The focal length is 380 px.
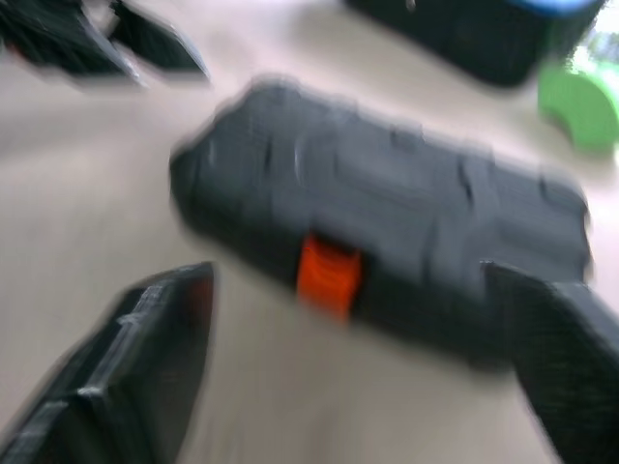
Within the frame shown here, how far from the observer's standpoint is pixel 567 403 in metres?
0.067

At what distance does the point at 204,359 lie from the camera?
3.46 inches

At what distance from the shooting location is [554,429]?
71 millimetres

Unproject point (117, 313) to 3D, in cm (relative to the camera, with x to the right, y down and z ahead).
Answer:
(-3.2, 1.4, 6.5)

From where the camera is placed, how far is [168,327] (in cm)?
6.8

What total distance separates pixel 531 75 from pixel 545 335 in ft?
1.474

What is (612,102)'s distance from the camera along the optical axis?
33.6 centimetres

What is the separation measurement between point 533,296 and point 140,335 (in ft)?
0.243

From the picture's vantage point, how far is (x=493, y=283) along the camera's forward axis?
0.308 feet

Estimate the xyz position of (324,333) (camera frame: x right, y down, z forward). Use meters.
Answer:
(0.011, 0.053, 0.203)

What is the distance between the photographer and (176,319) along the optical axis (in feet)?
0.233

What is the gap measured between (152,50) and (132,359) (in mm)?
227

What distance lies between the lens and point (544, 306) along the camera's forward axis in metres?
0.072

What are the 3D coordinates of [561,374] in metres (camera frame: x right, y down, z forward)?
(0.047, 0.026, 0.068)

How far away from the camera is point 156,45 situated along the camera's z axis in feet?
0.752
